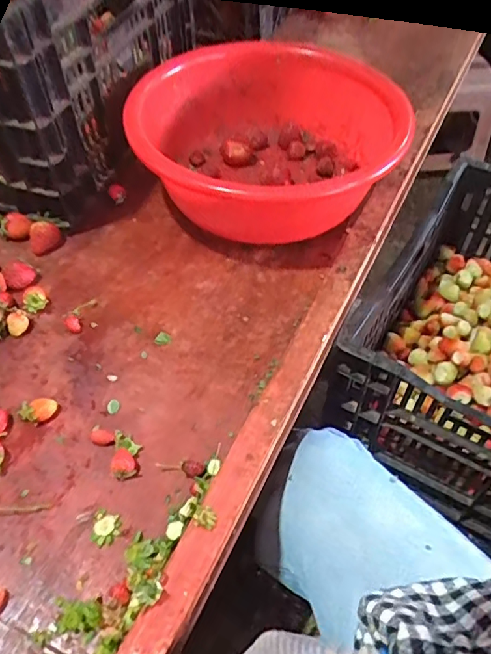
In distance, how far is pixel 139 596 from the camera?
36.6cm

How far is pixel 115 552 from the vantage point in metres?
0.400

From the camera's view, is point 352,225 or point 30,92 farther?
point 352,225

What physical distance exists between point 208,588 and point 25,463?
0.186m

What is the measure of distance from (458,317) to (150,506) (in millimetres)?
499

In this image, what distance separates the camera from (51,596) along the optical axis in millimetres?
381

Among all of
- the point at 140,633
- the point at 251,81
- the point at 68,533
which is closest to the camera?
the point at 140,633

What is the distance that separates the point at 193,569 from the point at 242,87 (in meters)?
0.626

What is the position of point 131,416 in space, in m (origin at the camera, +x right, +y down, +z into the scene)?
(-0.105, 0.082, 0.477)

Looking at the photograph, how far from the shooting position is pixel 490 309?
688 millimetres

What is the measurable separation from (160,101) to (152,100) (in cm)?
2.6

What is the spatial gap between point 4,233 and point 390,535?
521 mm

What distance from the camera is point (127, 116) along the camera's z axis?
1.903 feet

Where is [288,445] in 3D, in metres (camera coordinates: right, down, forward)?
(0.042, 0.116, 0.508)

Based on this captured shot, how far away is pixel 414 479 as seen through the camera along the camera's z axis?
63.9 centimetres

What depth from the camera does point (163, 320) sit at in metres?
0.547

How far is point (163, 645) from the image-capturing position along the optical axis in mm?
346

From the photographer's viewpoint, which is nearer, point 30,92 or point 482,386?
point 30,92

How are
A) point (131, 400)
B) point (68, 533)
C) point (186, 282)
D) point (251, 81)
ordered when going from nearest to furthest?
point (68, 533) → point (131, 400) → point (186, 282) → point (251, 81)

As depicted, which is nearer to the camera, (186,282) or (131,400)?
(131,400)

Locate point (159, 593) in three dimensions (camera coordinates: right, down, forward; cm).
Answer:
(-5.9, 18.1, 35.5)

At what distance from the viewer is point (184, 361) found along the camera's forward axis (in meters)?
0.514

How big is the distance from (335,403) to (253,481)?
225 mm
